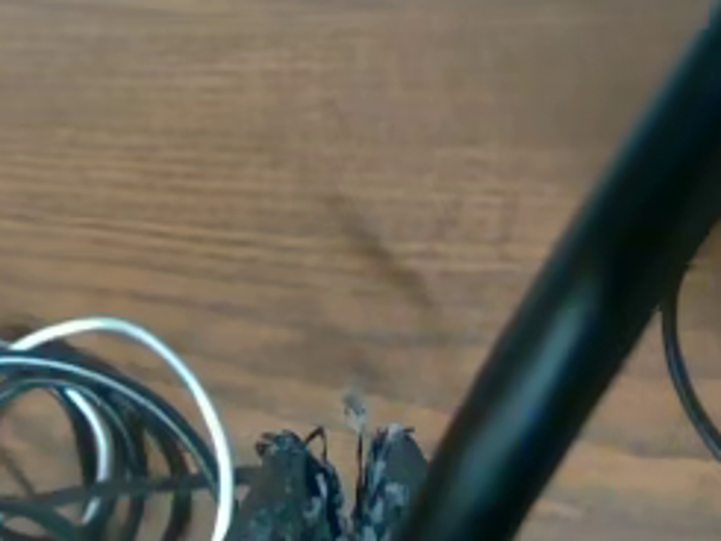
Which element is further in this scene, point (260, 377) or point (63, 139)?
point (63, 139)

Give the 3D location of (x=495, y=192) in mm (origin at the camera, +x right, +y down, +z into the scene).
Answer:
(49, -29, 352)

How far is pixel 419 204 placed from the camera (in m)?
0.36

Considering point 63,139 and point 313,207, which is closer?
point 313,207

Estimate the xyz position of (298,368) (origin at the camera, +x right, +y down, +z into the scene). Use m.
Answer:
(-0.022, 0.035, 0.348)

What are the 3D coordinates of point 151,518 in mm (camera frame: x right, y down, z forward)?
(-74, 87, 342)

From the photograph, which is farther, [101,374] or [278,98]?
[278,98]

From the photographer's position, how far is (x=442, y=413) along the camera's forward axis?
332 mm

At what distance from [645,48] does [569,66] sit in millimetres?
29

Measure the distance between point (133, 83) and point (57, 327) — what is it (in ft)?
0.35

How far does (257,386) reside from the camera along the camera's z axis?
1.143 feet

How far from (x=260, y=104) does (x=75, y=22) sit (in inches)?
4.08

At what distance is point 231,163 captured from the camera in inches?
14.93

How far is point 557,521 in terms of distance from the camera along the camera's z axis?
0.32m

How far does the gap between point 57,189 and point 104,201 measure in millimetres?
23

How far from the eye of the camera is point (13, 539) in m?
0.35

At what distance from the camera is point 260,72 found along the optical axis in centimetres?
38.9

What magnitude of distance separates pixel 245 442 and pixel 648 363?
0.461 ft

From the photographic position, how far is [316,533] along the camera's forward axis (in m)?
0.08

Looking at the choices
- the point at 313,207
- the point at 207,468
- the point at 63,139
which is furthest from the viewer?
the point at 63,139

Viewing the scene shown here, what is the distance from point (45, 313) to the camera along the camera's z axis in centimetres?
37.6

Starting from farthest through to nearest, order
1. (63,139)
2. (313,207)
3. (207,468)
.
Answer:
1. (63,139)
2. (313,207)
3. (207,468)

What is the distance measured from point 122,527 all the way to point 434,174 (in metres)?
0.17
